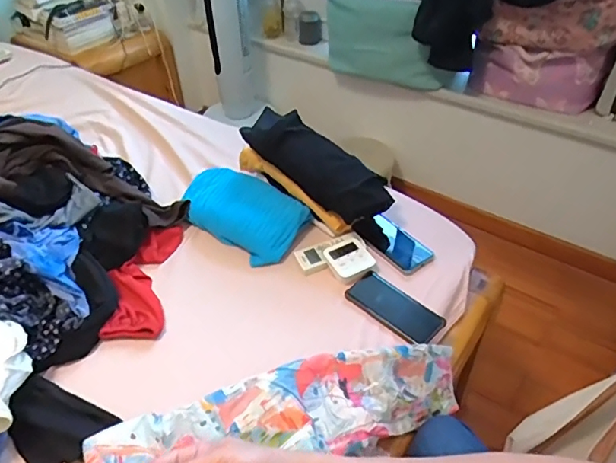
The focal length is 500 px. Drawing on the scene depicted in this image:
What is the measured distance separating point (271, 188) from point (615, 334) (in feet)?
3.46

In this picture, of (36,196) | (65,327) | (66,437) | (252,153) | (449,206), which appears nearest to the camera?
(66,437)

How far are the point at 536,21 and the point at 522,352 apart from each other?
0.92 metres

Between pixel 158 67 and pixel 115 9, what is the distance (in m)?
0.28

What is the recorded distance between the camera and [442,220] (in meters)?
1.00

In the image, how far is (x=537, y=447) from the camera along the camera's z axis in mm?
1095

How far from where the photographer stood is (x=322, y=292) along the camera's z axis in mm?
879

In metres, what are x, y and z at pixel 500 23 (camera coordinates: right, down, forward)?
(0.541, -0.582, 1.402)

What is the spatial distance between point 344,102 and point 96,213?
1.13 meters

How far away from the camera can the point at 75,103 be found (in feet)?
4.62

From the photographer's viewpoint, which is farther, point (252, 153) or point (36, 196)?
point (252, 153)

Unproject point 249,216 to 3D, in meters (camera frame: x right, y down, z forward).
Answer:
(-0.114, -0.029, 0.963)

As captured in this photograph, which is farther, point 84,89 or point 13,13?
point 13,13

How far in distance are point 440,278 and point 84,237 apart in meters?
0.66

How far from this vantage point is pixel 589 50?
4.442ft

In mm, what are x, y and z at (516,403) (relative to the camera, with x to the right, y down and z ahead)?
(509, 418, 1217)

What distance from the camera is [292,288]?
908 mm

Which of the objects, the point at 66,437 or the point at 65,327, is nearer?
the point at 66,437

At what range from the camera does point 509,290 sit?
1510mm

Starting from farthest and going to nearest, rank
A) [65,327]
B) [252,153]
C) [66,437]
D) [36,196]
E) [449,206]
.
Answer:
1. [449,206]
2. [252,153]
3. [36,196]
4. [65,327]
5. [66,437]

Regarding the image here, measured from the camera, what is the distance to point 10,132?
39.26 inches

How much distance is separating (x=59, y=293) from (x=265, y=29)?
1.44 metres

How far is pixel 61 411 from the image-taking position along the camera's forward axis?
70.5 cm
